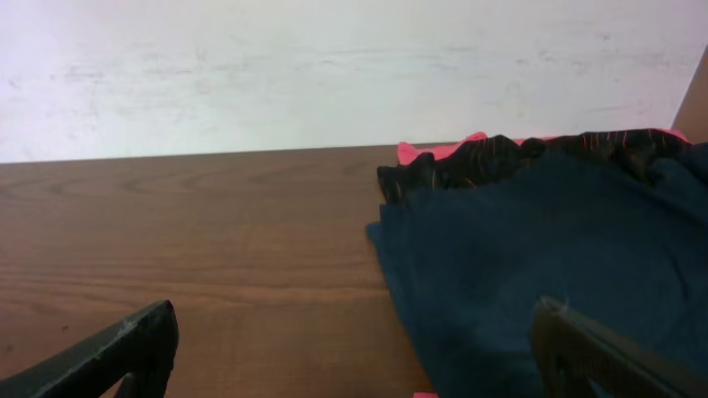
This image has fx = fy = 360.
1. What's the distance between point (270,81) and point (201,59)? I need it in mm.
About 104 mm
2. what's the gap in depth from point (40,376) to point (644,25)
I need it in mm.
About 451 mm
3. So is point (311,222) further from the camera than 900 mm, would you say? (yes/no)
No
4. What's the depth to point (433,249)? I need it in mm.
About 352 mm
5. Which has the larger distance to the camera, point (270,81) or point (649,191)?
Point (270,81)
